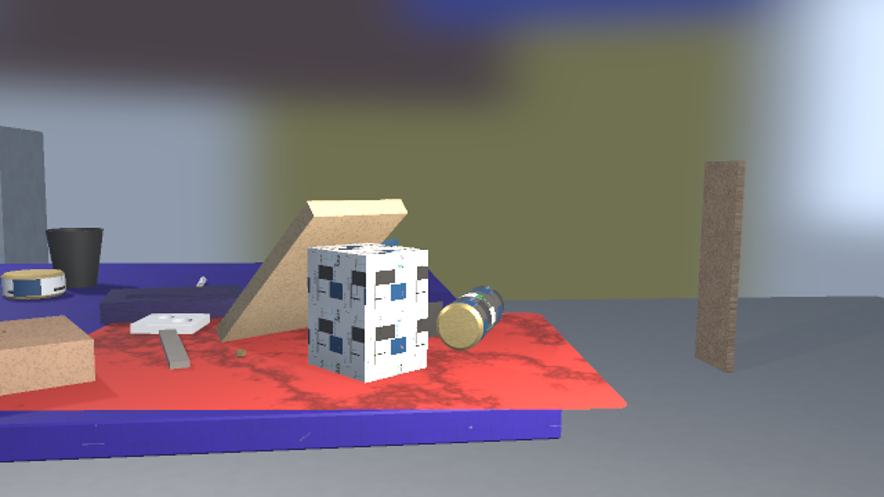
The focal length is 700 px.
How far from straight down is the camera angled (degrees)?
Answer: 84 degrees
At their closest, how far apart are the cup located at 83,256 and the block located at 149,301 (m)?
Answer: 0.202 m
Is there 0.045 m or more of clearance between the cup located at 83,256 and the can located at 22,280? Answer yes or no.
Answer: no
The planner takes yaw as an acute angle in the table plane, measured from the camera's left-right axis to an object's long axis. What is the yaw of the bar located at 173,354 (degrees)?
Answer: 65 degrees
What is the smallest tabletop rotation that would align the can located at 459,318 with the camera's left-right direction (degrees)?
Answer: 75 degrees
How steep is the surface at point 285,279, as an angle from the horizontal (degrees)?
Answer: 40 degrees
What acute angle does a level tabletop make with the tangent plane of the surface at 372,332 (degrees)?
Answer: 90 degrees
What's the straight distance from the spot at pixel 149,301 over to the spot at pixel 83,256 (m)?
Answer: 0.328 m
